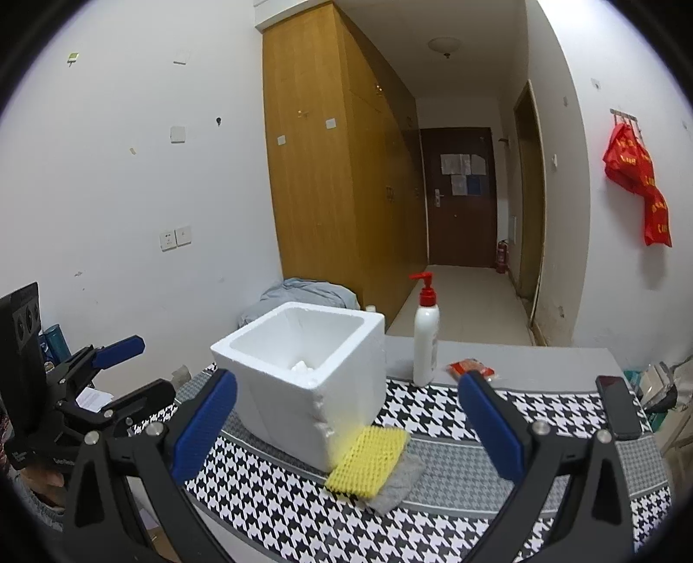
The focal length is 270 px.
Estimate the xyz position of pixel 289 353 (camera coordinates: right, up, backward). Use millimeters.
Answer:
(-97, -99, -431)

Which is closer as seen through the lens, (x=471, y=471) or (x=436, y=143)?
(x=471, y=471)

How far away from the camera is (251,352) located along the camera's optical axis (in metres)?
0.361

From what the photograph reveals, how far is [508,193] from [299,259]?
2995mm

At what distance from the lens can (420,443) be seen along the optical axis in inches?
12.70

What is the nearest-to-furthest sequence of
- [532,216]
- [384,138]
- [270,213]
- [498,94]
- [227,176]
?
1. [227,176]
2. [270,213]
3. [384,138]
4. [532,216]
5. [498,94]

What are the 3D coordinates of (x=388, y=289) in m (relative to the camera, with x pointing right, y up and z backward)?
(0.328, 0.038, -2.090)

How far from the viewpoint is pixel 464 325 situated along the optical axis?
2.074 m

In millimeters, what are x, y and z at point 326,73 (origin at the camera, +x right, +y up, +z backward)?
(-119, 1315, -1167)

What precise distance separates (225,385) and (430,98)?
420.6cm

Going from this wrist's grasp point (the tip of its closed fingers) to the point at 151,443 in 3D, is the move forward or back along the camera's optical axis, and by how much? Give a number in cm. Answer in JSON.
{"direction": "back", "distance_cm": 7.4}

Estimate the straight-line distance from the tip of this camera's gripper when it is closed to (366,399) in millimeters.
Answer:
235

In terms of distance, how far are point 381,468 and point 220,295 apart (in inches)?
52.09

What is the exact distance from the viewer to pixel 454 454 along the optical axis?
0.292 metres

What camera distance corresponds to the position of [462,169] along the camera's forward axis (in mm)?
3156

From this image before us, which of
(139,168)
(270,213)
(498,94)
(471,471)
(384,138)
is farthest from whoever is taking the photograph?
(498,94)

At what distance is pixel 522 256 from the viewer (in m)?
2.295

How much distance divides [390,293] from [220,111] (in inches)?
71.40

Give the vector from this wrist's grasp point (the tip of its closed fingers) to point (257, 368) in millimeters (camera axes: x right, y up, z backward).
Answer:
(-96, -43, -137)

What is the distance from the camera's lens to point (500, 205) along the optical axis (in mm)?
3090

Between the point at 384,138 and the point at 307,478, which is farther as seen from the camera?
the point at 384,138

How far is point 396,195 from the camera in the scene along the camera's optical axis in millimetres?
2180

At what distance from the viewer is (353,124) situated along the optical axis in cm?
132.9

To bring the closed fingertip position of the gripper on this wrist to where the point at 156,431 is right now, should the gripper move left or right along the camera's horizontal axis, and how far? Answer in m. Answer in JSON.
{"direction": "left", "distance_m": 0.062}

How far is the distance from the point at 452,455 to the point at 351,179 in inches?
54.77

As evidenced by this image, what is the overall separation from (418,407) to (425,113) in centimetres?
397.8
